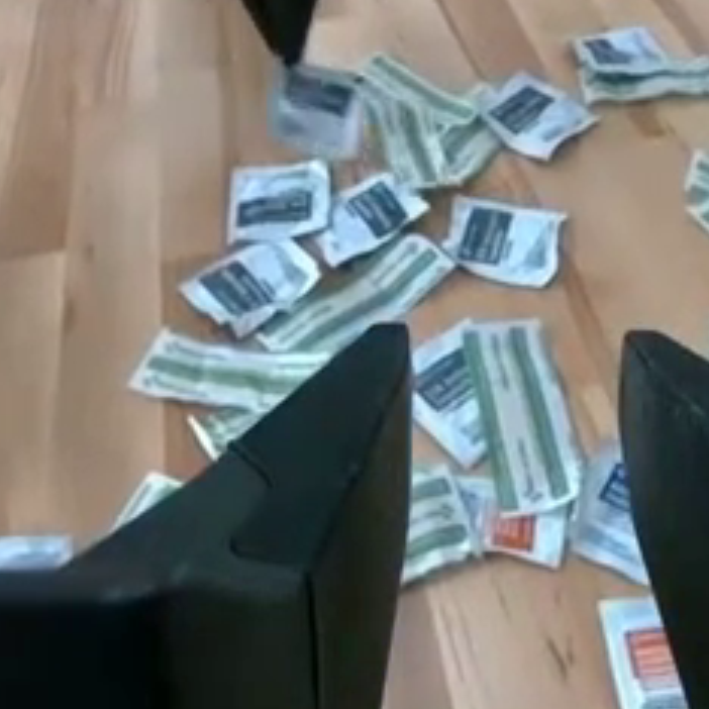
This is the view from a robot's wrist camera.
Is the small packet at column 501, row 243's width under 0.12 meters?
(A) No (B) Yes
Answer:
(B)
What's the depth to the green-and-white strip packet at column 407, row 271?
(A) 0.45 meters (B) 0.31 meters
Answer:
(A)
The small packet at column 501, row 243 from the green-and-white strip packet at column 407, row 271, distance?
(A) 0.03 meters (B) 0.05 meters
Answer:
(B)
